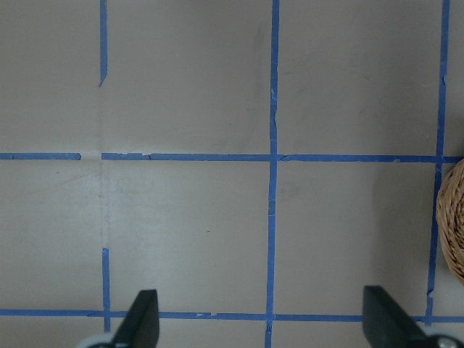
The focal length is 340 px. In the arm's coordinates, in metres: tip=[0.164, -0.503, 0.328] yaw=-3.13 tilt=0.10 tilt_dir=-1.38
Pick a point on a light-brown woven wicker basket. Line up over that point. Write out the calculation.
Light-brown woven wicker basket: pixel (450, 199)
Where the gripper would land: (247, 210)
Gap right in the image ≈ 0.248 m
Gap up in the image ≈ 0.017 m
Image right, in the arm's axes = (cos(yaw), sin(yaw)) = (cos(-3.13), sin(-3.13)) = (-1.000, -0.012)
Image up, in the arm's axes = (-sin(yaw), cos(yaw)) = (0.012, -1.000)
Move = gap right × image right + gap up × image up = 0.248 × (-1.000, -0.012) + 0.017 × (0.012, -1.000) = (-0.248, -0.020) m
New position = tip + move = (0.164, -0.503) + (-0.248, -0.020) = (-0.084, -0.523) m
Length of the move = √((-0.248)² + (-0.020)²) = 0.249 m
Already lined up (within 0.02 m)? 0.249 ≥ 0.02, so no
